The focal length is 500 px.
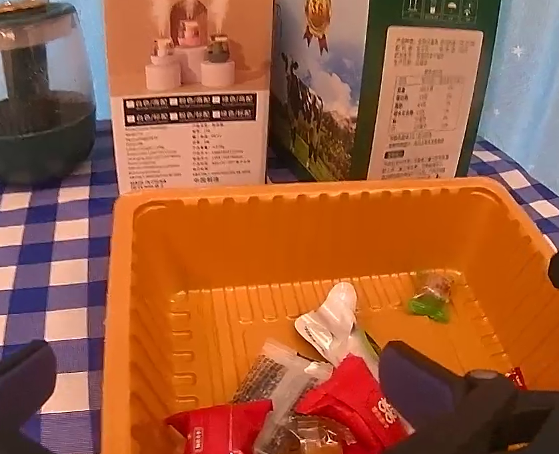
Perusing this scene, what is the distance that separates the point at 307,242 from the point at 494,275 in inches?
5.39

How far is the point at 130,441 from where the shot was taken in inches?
6.87

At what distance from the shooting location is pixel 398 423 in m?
0.227

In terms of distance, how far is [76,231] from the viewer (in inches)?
14.77

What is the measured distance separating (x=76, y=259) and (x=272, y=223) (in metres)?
0.151

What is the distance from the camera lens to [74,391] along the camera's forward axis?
255mm

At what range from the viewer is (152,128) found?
1.303 ft

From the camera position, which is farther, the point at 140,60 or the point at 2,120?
the point at 2,120

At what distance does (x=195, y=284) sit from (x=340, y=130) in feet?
0.519

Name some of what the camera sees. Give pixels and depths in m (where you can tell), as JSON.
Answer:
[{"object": "white humidifier box", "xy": [192, 74], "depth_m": 0.379}, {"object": "white sachet", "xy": [329, 326], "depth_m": 0.285}, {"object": "orange plastic tray", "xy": [512, 275], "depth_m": 0.314}, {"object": "dark green glass-domed jar", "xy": [29, 96]}, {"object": "clear-wrapped sweet", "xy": [302, 433]}, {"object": "green-wrapped candy", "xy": [432, 296], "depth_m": 0.324}]

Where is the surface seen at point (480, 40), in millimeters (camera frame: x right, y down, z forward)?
(161, -143, 349)

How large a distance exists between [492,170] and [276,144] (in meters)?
0.241

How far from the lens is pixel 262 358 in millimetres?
267

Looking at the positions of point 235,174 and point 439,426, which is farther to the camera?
point 235,174

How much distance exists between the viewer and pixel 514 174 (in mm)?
510

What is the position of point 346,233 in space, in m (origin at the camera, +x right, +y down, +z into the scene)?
(0.045, 0.004, 0.331)

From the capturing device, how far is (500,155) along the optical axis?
0.551m

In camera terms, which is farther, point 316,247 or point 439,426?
point 316,247
